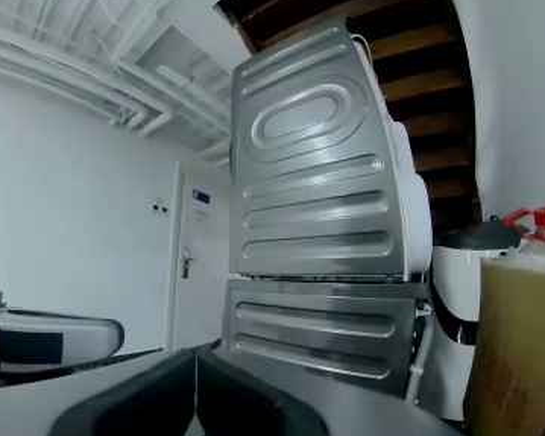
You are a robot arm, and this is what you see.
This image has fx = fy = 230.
From this vantage point, how far off is point x=84, y=375? -> 52 millimetres
Point x=319, y=224 and point x=84, y=375: distance? -> 556 millimetres
How far is point x=94, y=233 from where the picture was taken? -> 1419 millimetres
